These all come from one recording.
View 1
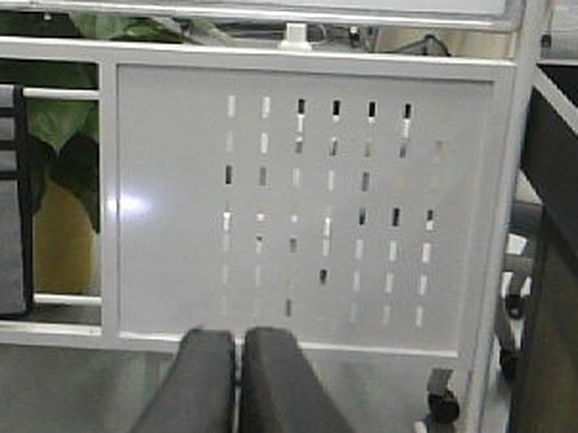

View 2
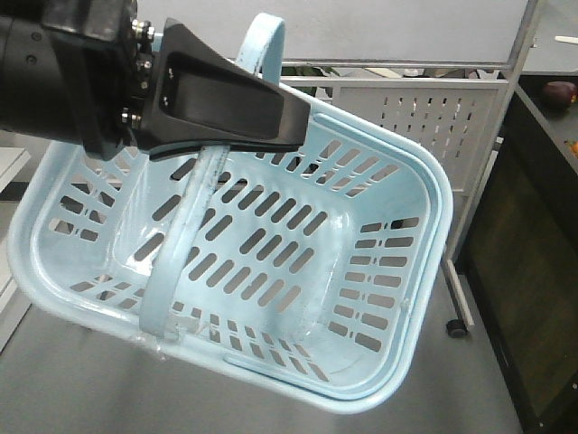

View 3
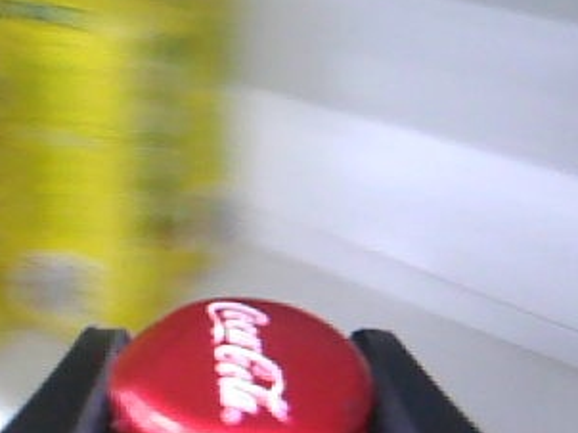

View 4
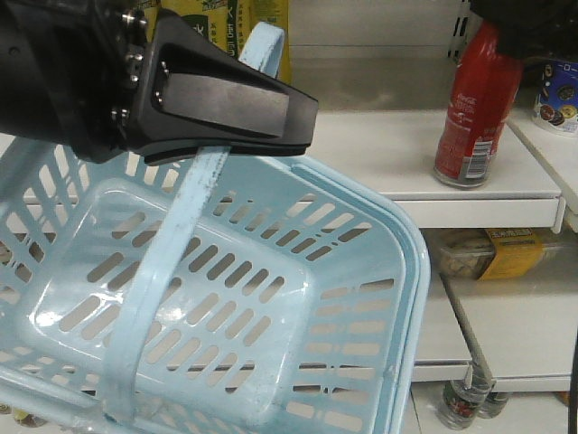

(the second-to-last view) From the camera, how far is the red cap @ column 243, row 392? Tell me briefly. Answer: The depth is 8.0 cm.
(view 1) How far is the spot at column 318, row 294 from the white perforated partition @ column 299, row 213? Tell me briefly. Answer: Best guess: 10.6 cm.
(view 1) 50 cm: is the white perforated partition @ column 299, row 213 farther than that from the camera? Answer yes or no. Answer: yes
